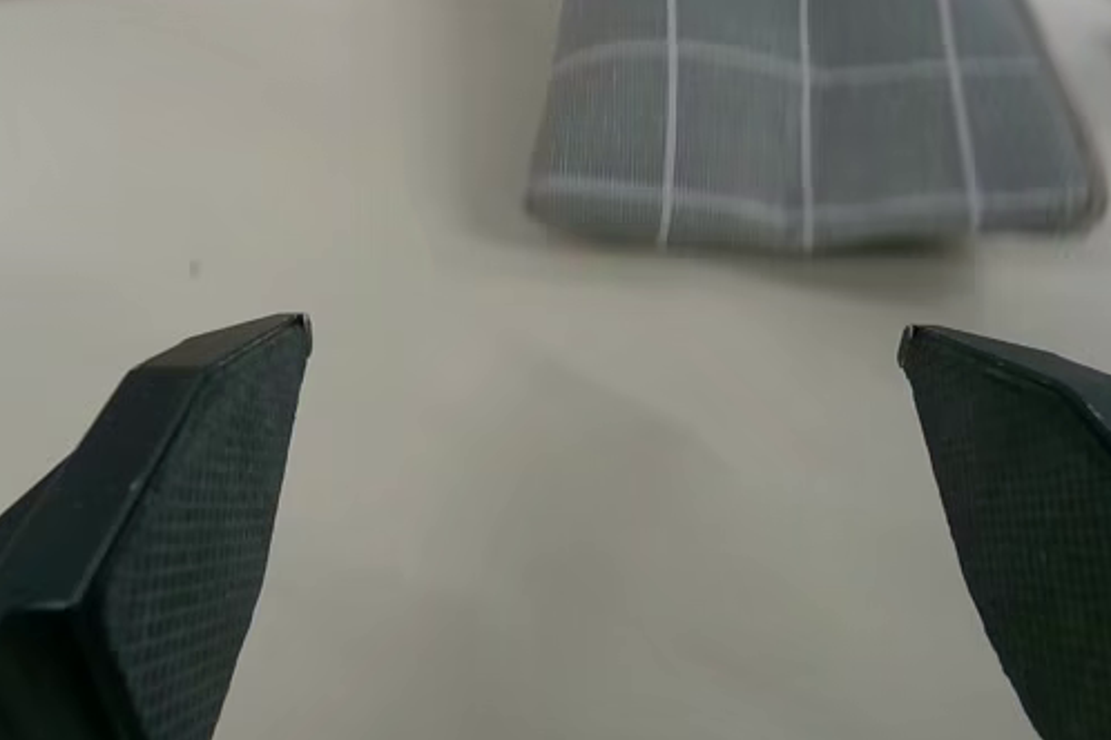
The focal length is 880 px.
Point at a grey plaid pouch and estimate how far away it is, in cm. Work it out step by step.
Position in the image: (802, 70)
Opposite edges: (562, 19), (1065, 92)
Size in the image = sqrt((1065 - 562)^2 + (92 - 19)^2) = 508 px
True size ≈ 11.3 cm
Distance from the camera = focal length * true size / size in the image = 880 * 11.3 / 508 = 19.6 cm
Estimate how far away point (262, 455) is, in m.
0.085
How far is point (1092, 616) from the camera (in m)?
0.067
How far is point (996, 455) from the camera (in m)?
0.081
